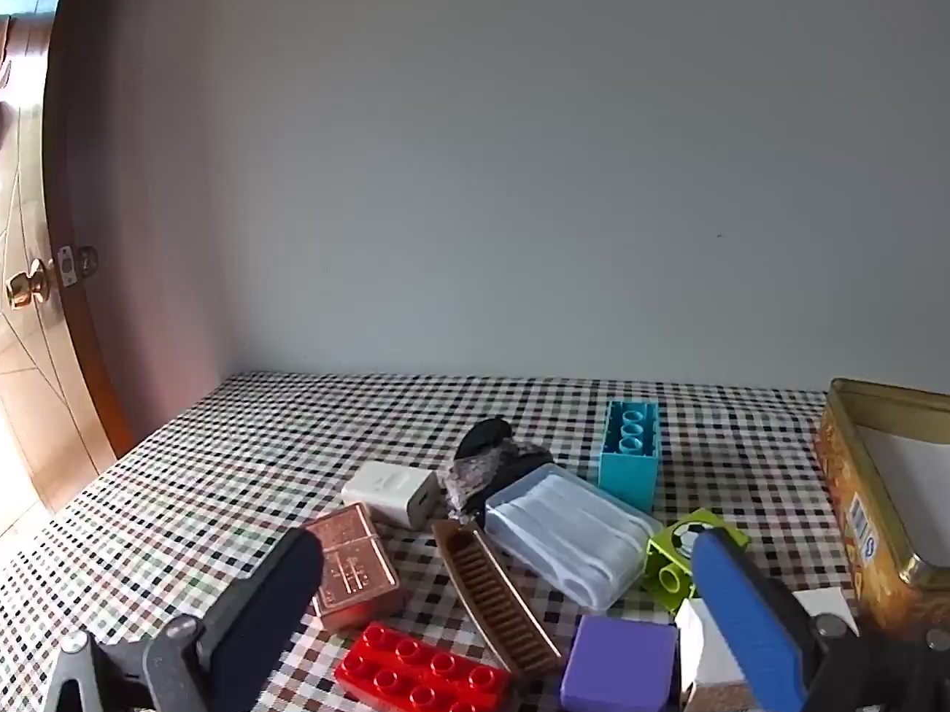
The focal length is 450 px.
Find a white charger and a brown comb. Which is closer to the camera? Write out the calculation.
White charger: at (398, 492), depth ≈ 26.0 cm
Brown comb: at (519, 640), depth ≈ 18.2 cm
Comparison: 18.2 < 26.0
Answer: brown comb
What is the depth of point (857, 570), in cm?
17.2
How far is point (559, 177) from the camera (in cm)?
34.0
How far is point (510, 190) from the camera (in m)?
0.354
